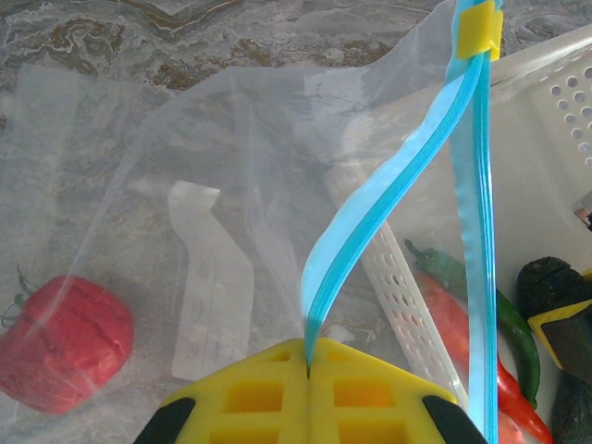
When you look at this picture and think about how far things are from the camera, which would you say is nearer, the surface at x=272, y=30 or the surface at x=6, y=188?
=> the surface at x=6, y=188
Not the pixel distance, the real one: how far is the surface at x=98, y=28 from the surface at x=6, y=188?
=> roughly 13.5 centimeters
How far is the surface at x=176, y=148 from where the picture was taken?
=> roughly 27.3 centimeters
Can you tell how far the surface at x=374, y=97 is from the camera?
=> roughly 30.3 centimeters
The surface at x=133, y=250 — depth?
=> roughly 25.8 centimeters
How much distance lies between the surface at x=374, y=97 and the surface at x=133, y=250, point to point?
=> roughly 22.4 centimeters
I need the actual distance from the surface at x=176, y=148 to the surface at x=410, y=80, not the on-screen one.
=> roughly 19.7 centimeters
How far does the surface at x=410, y=80 lie from the point of view of this shot?
=> roughly 30.0 centimeters
